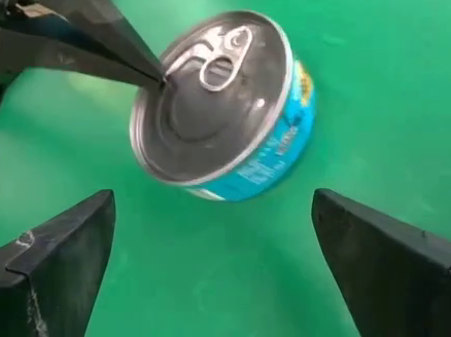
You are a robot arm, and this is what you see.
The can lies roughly 48 millimeters from the fingertips.
